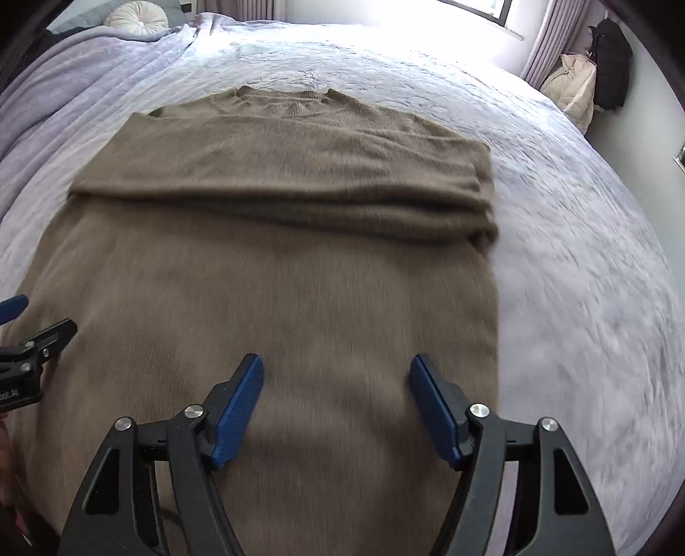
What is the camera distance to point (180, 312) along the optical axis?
11.6 cm

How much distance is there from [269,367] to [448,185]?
0.163 metres

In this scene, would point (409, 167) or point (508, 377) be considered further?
point (409, 167)

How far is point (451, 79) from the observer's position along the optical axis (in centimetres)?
35.4

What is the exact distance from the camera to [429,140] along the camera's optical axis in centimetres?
20.0

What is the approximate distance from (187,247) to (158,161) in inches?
4.40

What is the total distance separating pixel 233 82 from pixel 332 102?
0.611 ft

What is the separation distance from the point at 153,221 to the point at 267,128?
0.122 meters

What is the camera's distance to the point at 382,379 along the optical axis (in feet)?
0.345

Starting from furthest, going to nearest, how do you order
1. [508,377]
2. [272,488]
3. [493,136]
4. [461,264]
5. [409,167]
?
[493,136]
[409,167]
[461,264]
[508,377]
[272,488]

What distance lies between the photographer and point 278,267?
0.430 ft

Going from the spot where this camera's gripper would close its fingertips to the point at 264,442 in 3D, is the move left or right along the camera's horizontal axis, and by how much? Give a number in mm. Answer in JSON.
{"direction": "left", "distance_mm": 30}

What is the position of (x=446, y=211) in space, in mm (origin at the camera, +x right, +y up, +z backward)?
(64, 46, -139)

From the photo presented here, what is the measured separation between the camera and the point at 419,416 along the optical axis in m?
0.098

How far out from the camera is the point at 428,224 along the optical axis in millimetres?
136

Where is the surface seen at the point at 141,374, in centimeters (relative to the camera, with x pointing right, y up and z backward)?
(-9.5, -4.1, -9.9)

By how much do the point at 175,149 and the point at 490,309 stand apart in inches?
10.26

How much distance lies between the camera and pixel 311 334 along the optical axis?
11.5cm

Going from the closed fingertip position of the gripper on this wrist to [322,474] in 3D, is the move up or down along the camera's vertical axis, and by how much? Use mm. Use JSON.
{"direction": "down", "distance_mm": 37}

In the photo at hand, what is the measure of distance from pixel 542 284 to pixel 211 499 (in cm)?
19.3

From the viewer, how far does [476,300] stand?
12.0 centimetres

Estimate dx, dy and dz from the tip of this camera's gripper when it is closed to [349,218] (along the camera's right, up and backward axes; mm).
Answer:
(7, 76, -10)

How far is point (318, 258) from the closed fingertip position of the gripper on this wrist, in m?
0.054

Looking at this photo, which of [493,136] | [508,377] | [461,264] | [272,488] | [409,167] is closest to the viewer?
[272,488]

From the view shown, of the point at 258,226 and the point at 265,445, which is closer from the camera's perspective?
the point at 265,445

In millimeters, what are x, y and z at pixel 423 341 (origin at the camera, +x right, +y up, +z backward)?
(40, -23, -115)

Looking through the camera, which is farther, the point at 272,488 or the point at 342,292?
the point at 342,292
